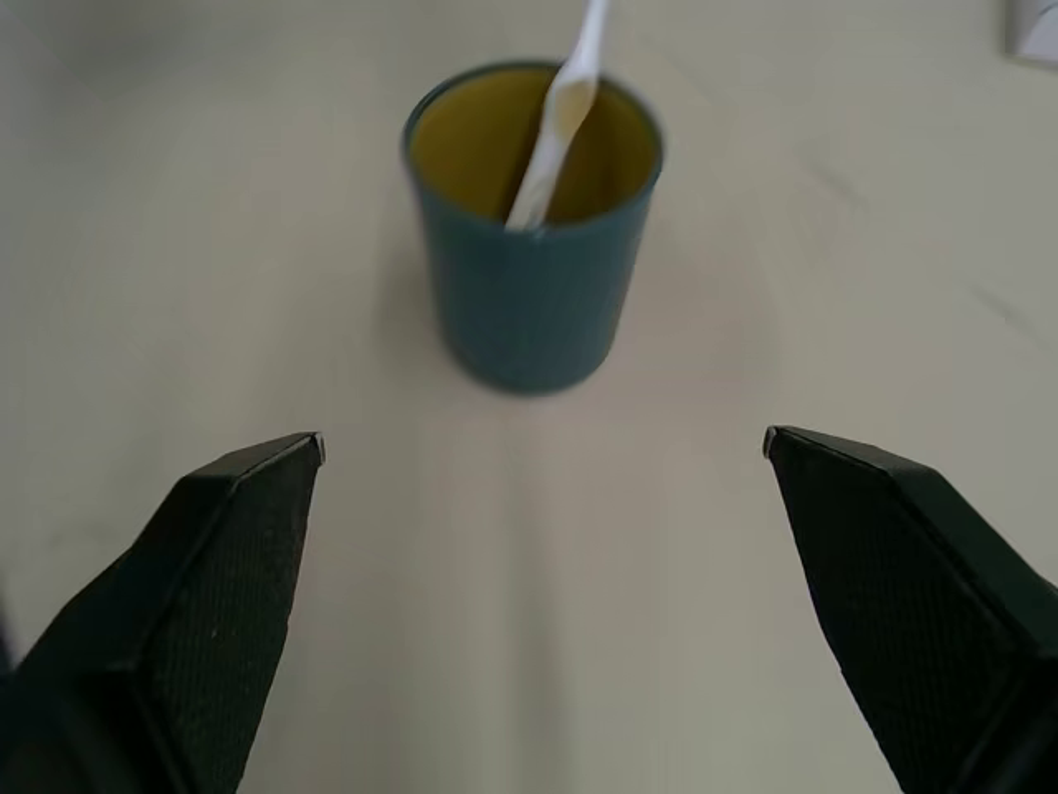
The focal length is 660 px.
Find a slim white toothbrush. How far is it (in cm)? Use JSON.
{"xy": [562, 98], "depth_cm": 20.1}
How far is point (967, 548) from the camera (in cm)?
6.5
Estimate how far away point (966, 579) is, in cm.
6.2
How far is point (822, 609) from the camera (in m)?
0.09
